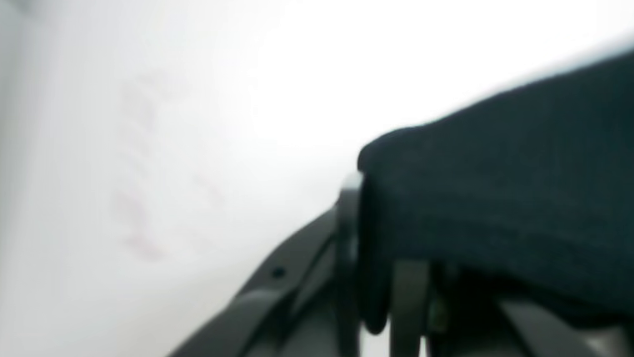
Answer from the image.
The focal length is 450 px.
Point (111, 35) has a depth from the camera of 21 inches.
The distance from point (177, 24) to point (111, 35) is 4 inches.
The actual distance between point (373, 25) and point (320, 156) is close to 4 inches.
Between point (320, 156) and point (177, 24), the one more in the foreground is point (320, 156).
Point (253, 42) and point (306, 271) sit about 14 inches from each other.
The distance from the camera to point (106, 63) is 21 inches.
